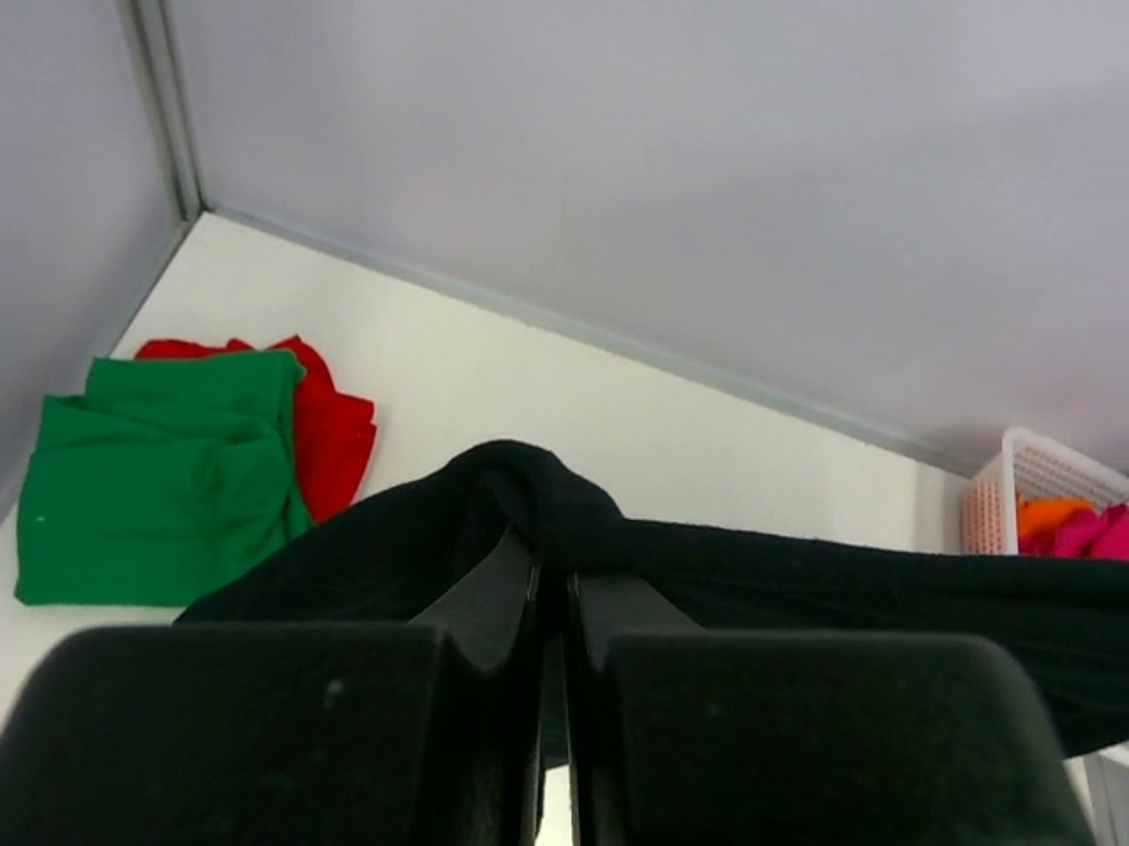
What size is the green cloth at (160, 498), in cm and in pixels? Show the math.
Actual span ≈ 20.7 cm
Endpoints: (153, 361), (166, 605)
Apparent span = √((166 - 153)² + (605 - 361)²) = 244 px
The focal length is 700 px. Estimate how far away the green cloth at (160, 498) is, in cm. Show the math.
Depth = focal length · actual span / apparent span = 700 · 20.7 / 244 = 59.4 cm
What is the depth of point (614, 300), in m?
0.774
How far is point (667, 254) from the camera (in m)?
0.701
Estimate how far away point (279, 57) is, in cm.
58.7
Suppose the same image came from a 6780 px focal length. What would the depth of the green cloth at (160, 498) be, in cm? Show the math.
Depth = focal length · actual span / apparent span = 6780 · 20.7 / 244 = 575.2 cm
